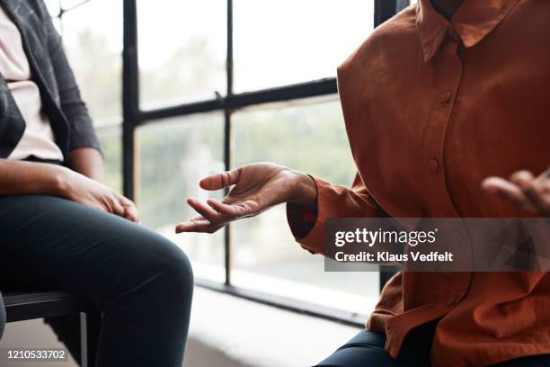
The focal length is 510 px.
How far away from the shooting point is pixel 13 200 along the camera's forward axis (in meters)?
1.05

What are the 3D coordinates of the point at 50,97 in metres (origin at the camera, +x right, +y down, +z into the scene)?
(-0.56, -0.21, 1.26)

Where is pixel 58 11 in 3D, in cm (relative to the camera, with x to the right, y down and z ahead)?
(-116, -93, 272)

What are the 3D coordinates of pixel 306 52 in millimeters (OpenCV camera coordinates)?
(102, -417, 1609)

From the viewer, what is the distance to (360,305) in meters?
1.55

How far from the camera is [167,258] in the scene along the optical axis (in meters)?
1.02

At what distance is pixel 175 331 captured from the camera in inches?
39.6

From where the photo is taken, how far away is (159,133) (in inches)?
122

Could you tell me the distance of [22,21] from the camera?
127 cm

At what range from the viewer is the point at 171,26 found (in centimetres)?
231

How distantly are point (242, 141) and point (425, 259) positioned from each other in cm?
125

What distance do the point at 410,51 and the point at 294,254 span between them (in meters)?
4.68

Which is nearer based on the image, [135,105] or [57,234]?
[57,234]

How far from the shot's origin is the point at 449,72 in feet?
2.46

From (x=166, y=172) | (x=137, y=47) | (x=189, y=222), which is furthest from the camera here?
(x=166, y=172)

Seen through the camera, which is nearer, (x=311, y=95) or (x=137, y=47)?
(x=311, y=95)

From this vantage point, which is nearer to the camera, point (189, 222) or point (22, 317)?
point (189, 222)

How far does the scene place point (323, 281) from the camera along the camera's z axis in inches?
103

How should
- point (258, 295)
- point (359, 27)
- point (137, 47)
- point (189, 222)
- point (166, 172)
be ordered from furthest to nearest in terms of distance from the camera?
point (166, 172) > point (137, 47) > point (258, 295) > point (359, 27) > point (189, 222)

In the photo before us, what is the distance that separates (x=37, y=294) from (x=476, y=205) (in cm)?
85

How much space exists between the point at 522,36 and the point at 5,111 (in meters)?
1.03

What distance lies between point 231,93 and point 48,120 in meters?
0.67

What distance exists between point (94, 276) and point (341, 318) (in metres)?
0.74
